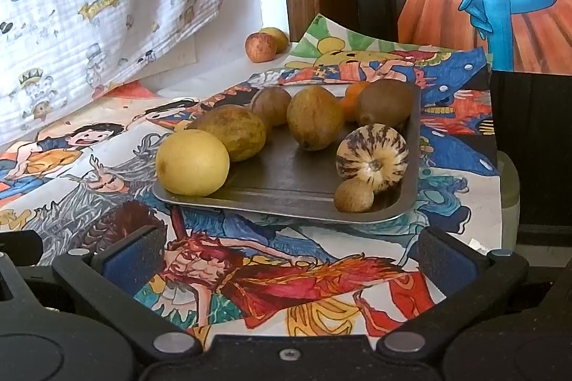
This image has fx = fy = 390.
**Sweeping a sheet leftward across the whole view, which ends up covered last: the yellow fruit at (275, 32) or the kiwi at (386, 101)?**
The yellow fruit

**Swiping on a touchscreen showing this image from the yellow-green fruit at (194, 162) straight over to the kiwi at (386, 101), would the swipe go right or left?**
Right

